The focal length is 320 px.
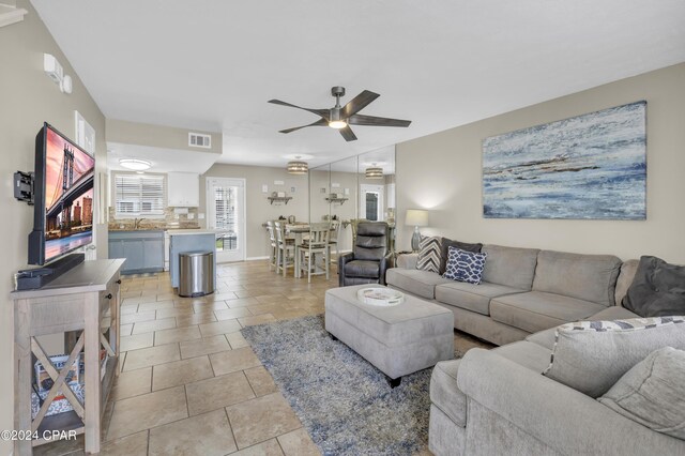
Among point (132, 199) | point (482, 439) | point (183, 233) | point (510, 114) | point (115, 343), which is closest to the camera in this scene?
point (482, 439)

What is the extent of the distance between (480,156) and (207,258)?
4.08 metres

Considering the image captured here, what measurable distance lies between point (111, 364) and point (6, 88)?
1.87 metres

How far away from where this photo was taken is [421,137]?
16.6ft

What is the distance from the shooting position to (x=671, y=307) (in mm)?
2152

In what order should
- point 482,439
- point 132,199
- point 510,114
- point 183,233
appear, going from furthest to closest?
point 132,199 → point 183,233 → point 510,114 → point 482,439

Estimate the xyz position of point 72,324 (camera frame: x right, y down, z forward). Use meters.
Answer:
(-1.39, 0.50, 1.65)

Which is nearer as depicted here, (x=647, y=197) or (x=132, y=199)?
(x=647, y=197)

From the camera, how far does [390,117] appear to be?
4.02m

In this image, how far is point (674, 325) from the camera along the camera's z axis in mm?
1177

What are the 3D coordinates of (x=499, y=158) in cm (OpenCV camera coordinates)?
(190, -84, 390)

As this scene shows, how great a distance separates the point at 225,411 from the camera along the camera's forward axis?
2049mm

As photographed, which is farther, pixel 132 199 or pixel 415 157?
pixel 132 199

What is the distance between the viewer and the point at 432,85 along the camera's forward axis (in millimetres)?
3059

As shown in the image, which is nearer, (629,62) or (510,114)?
(629,62)

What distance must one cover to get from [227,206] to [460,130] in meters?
5.79

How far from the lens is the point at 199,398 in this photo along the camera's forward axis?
2.19 meters

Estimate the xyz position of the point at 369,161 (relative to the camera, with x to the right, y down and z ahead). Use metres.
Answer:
(0.54, -1.31, 6.30)

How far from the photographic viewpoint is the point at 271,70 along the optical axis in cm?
277

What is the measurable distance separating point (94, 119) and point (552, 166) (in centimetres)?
498

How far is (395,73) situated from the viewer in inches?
110

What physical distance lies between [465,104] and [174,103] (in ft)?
10.6

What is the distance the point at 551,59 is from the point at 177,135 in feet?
14.8
